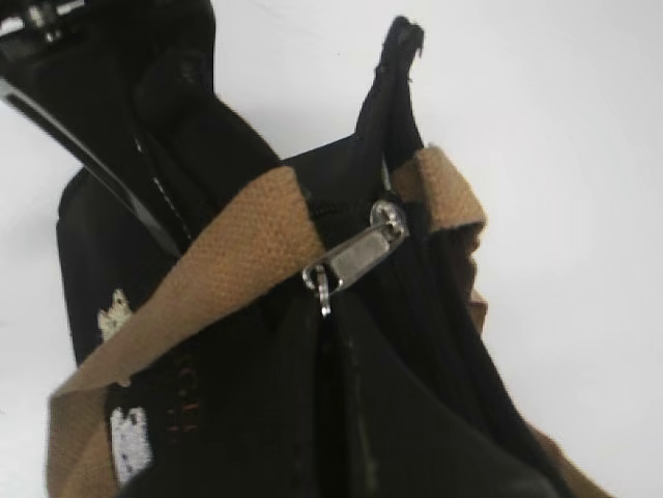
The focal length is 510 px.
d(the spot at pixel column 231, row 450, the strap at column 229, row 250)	6 cm
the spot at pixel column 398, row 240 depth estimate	12 cm
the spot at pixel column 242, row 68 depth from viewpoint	33 cm
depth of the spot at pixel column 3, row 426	24 cm
